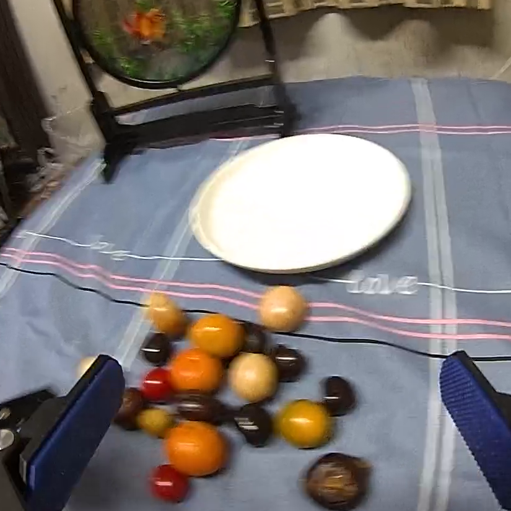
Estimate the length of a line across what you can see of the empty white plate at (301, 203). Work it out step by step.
Actual span ≈ 25.7 cm
Edge pixels: (191, 226), (411, 182)
Span in the image = √((411 − 191)² + (226 − 182)²) = 224 px
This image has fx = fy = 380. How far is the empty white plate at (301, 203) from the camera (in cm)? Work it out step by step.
Depth = focal length × actual span ÷ span in the image = 380 × 25.7 ÷ 224 = 43.6 cm
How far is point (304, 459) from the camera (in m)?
0.255
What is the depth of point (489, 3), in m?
0.722
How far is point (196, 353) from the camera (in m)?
0.311
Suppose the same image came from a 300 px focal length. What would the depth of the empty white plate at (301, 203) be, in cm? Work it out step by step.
Depth = focal length × actual span ÷ span in the image = 300 × 25.7 ÷ 224 = 34.4 cm
